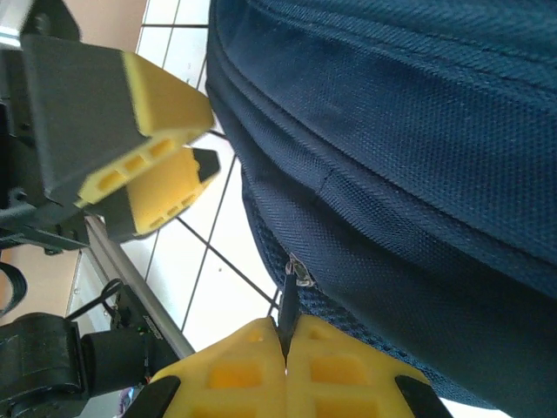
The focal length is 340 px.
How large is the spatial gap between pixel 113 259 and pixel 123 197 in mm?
334

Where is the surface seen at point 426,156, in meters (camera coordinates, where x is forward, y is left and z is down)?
(0.071, -0.031, -0.012)

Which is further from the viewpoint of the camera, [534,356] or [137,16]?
[137,16]

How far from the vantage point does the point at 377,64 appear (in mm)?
80

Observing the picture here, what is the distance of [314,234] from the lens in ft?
0.316

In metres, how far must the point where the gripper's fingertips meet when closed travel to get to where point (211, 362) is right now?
0.029

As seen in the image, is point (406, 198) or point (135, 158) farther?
point (135, 158)

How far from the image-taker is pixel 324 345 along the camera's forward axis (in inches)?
2.92

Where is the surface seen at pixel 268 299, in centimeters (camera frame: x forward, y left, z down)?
(26.4, 0.8, 6.6)

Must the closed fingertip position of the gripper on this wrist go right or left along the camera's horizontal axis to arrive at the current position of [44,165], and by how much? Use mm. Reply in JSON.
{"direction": "left", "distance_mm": 79}

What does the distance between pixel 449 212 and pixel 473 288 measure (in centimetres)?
2.0

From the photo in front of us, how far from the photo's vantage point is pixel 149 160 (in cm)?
13.6

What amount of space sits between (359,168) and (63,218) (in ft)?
0.372

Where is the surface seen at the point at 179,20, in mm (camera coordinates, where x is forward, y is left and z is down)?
(409, 118, -230)

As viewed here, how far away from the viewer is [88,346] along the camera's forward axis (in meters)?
0.341

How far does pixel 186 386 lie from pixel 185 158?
16.5 centimetres

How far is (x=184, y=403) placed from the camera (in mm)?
56

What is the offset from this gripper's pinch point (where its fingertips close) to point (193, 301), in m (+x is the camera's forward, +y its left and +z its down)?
(0.246, 0.086, 0.053)

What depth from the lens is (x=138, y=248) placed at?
43.9 cm

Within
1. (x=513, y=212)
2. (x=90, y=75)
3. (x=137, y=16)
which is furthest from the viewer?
(x=137, y=16)

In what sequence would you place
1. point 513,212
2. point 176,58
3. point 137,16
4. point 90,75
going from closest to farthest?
point 513,212
point 90,75
point 176,58
point 137,16

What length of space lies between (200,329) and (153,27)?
1.311ft

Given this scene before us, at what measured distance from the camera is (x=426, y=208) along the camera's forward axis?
0.234ft

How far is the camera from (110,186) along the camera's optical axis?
13.4cm

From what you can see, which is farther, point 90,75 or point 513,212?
point 90,75

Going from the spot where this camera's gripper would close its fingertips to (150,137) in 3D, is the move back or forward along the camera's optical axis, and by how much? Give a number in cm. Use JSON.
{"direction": "forward", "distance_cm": 2.8}

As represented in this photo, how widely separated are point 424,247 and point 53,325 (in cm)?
35.8
